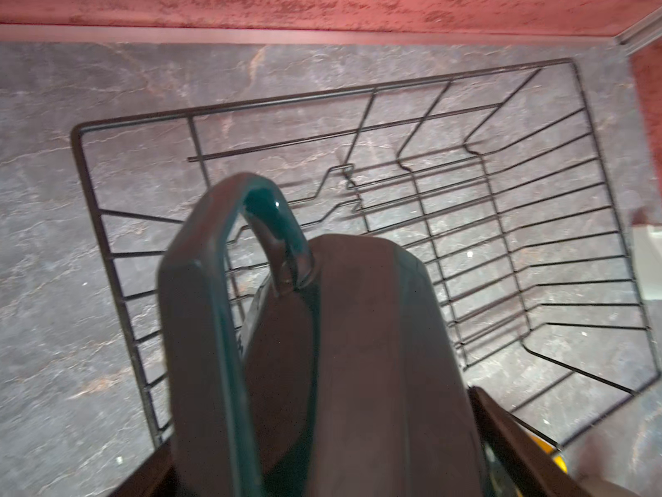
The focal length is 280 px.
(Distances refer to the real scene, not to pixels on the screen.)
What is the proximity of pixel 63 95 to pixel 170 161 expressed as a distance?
0.105m

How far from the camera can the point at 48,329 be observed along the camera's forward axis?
0.254 metres

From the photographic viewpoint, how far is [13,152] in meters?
0.259

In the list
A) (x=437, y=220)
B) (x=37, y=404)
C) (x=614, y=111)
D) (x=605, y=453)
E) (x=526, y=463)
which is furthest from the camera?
(x=614, y=111)

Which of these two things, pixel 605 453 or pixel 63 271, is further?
pixel 605 453

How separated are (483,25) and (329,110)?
0.294 m

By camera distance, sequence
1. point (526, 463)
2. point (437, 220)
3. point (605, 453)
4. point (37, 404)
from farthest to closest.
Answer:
point (605, 453) → point (437, 220) → point (37, 404) → point (526, 463)

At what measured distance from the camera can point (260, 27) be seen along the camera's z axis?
1.113 ft

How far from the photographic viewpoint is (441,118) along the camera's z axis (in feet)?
1.233

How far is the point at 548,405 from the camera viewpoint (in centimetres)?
38.1

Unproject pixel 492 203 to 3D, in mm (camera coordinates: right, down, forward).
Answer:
(232, -60, 385)

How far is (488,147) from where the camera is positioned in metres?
0.392

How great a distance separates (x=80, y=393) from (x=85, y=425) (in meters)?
0.026

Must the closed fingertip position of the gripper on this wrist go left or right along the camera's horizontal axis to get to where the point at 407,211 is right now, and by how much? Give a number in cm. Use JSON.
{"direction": "right", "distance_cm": 9.4}

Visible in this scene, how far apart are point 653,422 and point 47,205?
0.856 m

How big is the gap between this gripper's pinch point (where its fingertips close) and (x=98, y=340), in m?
0.272

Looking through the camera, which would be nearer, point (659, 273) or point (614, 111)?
point (659, 273)

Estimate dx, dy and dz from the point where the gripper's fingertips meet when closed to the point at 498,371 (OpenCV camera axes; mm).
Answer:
(222, 105, 270)

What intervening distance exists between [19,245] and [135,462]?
20.6cm

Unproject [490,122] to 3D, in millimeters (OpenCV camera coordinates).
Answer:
(235, -173, 396)

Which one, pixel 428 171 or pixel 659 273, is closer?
pixel 428 171

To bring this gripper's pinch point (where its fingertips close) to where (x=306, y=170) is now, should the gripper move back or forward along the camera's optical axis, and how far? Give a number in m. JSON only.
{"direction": "forward", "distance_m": 0.227}

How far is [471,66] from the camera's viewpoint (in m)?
0.397

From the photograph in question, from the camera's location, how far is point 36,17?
0.278 meters

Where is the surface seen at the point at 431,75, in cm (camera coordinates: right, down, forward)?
(14.1, -22.5, 37.8)

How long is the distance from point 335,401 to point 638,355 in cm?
64.2

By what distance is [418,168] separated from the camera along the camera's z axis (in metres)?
0.359
